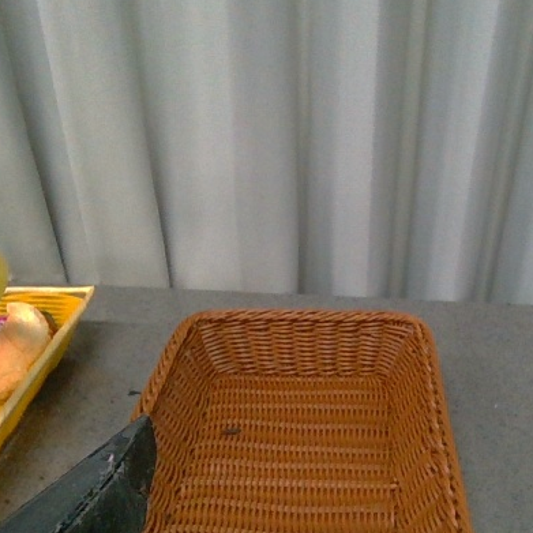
end-effector offset to the brown basket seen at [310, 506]:
2 centimeters left, 27 centimeters down and 21 centimeters forward
